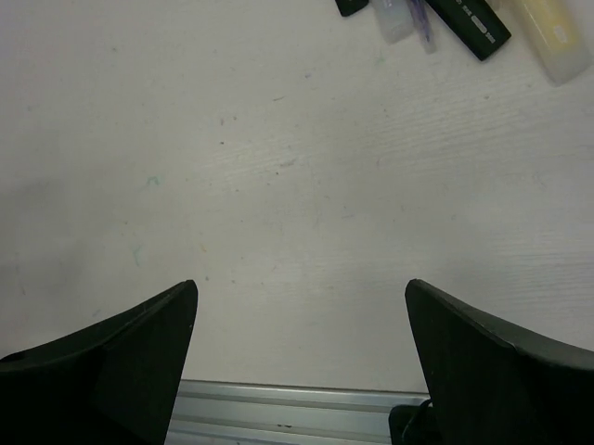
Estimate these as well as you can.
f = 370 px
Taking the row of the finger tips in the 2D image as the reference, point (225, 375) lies below it.
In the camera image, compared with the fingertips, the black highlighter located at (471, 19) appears higher.
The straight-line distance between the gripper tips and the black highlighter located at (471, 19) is 22.2 centimeters.
